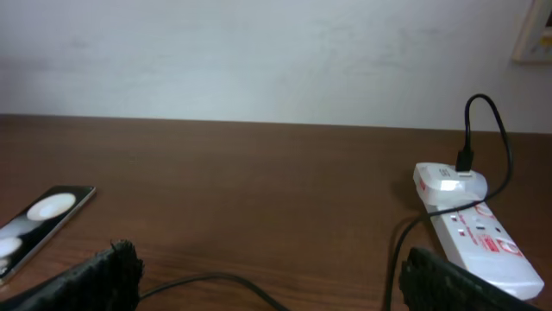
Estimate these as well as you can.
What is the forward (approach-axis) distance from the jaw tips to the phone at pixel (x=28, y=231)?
19.9 centimeters
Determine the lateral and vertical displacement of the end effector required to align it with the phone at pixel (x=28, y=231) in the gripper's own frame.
Left: 30.6 centimeters, then down: 15.9 centimeters
